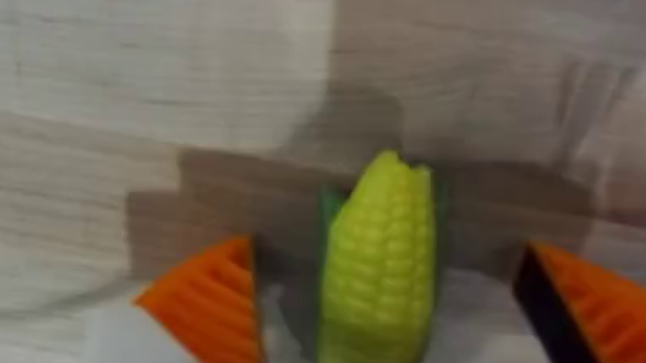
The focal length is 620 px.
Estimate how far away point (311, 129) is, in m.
0.17
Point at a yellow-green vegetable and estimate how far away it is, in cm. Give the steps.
Location: (379, 250)
Opposite edges: (321, 284), (433, 290)
Size in pixels = √((433 - 321)² + (290 - 284)²) = 112 px
True size ≈ 3.1 cm
Distance from the camera = focal length · true size / size in pixels = 620 · 3.1 / 112 = 17.2 cm
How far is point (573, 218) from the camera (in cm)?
19.1
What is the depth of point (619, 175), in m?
0.18
